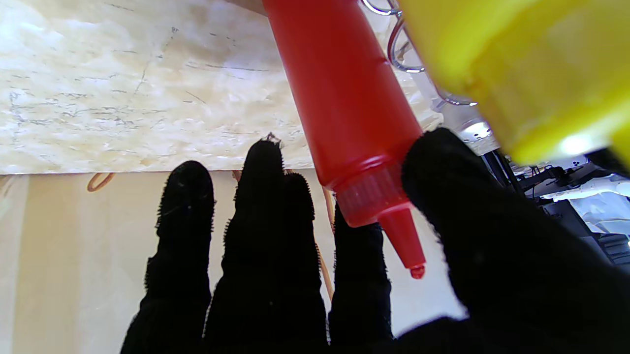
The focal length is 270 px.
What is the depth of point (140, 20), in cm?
14.4
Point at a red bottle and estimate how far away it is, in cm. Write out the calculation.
Location: (362, 128)
Edges: (310, 149), (414, 116)
Span in pixels = √((414 - 310)² + (149 - 116)²) = 109 px
True span ≈ 4.2 cm
Depth = focal length × true span / span in pixels = 270 × 4.2 / 109 = 10.4 cm
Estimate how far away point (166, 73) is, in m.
0.18
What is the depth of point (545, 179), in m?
1.15
